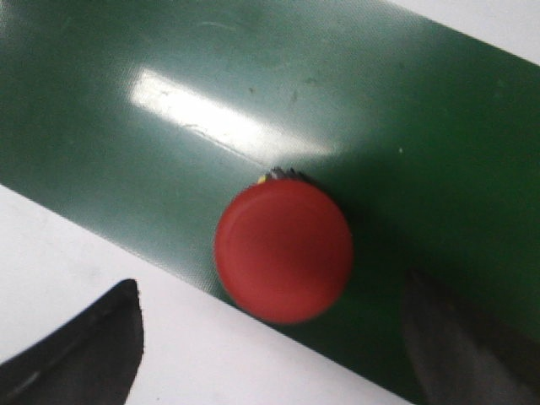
Query: Set the gripper width for the red button: how wide is it?
Result: about 1.7 inches
Query: Looking at this photo, what's the depth of the red button?
Result: about 5.1 inches
